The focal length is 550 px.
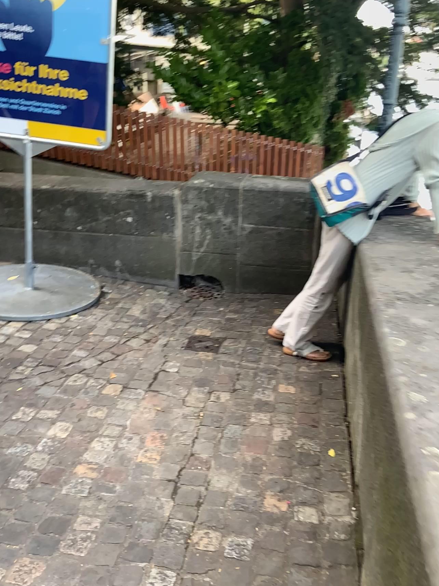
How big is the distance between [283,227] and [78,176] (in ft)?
5.30

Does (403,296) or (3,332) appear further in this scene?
(3,332)

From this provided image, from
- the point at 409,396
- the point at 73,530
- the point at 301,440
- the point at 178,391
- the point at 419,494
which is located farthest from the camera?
the point at 178,391

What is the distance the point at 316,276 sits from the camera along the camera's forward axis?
9.50 ft

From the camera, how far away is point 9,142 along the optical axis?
3.47 meters

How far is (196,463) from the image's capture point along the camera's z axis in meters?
2.22

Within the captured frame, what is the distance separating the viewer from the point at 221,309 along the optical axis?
378 cm

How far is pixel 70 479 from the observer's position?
2.11 meters

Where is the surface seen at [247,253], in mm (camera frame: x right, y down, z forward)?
(207, -295, 4022)

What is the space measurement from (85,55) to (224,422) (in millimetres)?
2269

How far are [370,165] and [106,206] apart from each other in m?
2.15

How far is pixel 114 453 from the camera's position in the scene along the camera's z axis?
226 cm

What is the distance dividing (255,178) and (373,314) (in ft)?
7.59

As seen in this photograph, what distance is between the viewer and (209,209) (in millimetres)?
3962

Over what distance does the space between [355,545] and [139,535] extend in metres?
0.70

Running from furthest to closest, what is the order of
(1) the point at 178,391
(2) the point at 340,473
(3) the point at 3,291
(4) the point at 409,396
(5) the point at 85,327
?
(3) the point at 3,291
(5) the point at 85,327
(1) the point at 178,391
(2) the point at 340,473
(4) the point at 409,396

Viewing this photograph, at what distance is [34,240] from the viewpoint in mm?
4202

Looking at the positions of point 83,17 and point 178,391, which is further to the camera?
point 83,17

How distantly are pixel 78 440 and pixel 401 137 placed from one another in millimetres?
2014

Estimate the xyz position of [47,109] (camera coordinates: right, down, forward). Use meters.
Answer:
(-1.07, -1.14, 3.36)

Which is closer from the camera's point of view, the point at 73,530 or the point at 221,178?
the point at 73,530

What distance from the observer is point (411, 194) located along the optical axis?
261cm

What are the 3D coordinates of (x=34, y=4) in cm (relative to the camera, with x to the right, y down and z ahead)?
(-108, -169, 315)
